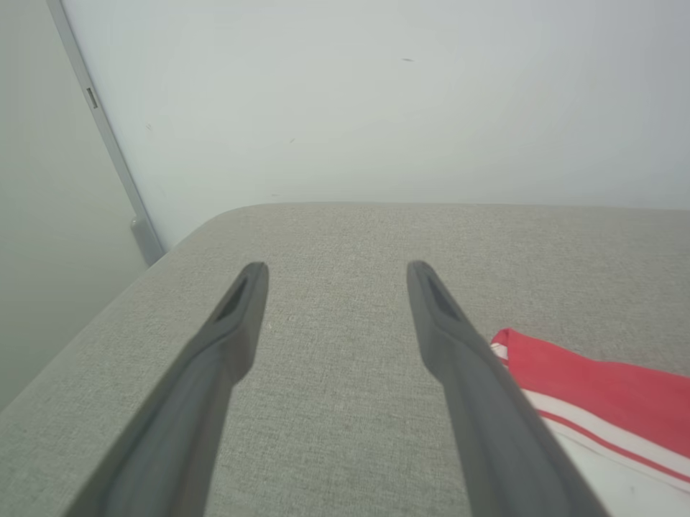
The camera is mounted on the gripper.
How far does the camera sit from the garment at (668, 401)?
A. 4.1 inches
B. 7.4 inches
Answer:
B. 7.4 inches
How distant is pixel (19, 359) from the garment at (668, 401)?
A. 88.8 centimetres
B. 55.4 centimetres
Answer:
A. 88.8 centimetres
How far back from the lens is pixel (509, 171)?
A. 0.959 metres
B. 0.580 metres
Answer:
B. 0.580 metres
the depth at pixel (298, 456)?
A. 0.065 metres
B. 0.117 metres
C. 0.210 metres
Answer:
C. 0.210 metres
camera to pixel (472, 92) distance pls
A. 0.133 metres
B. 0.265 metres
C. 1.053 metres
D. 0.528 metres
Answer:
D. 0.528 metres
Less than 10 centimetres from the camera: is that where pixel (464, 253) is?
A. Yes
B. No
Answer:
B. No
